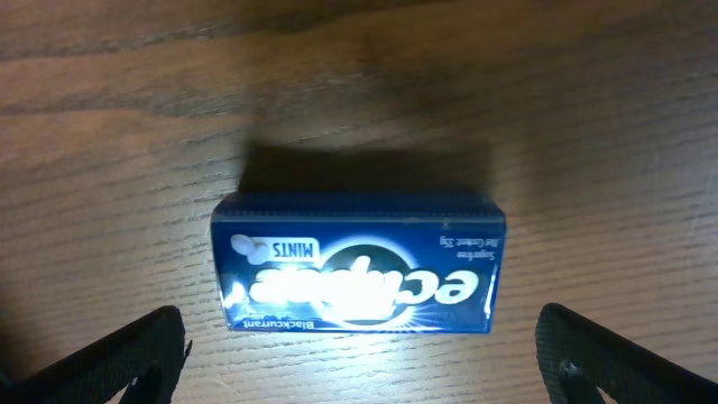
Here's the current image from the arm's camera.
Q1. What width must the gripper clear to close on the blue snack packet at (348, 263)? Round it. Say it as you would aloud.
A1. four centimetres

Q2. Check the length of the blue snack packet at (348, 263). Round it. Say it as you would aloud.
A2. eight centimetres

